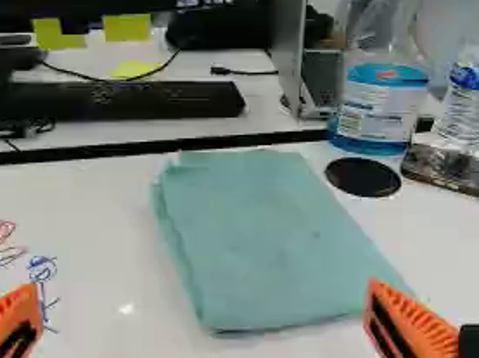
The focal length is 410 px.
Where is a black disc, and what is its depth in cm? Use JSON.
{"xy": [360, 177], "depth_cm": 51.5}
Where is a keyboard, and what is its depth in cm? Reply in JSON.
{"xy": [191, 99], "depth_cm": 63.7}
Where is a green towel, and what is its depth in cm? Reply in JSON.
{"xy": [268, 251], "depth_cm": 38.9}
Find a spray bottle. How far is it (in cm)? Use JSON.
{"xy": [383, 82], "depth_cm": 49.8}
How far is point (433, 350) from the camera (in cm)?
13.0
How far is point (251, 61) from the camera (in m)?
0.850
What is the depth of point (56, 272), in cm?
38.9
